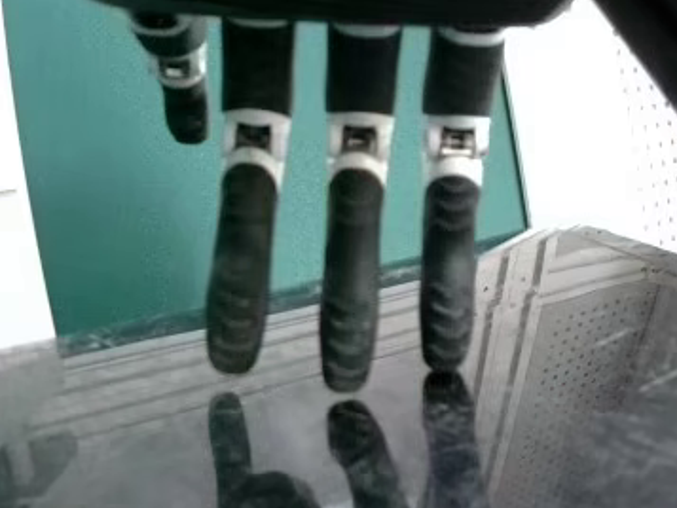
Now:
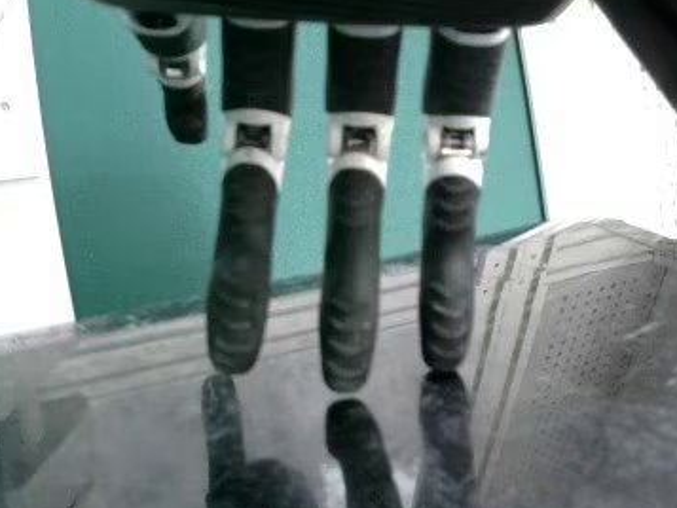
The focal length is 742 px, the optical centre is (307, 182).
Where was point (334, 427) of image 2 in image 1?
moved
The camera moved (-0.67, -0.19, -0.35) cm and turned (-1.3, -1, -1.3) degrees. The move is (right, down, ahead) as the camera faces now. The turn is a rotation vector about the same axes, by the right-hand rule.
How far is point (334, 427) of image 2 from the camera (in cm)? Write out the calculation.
In image 1: it moved, so can't triangulate
Depth ≈ 15.0 cm
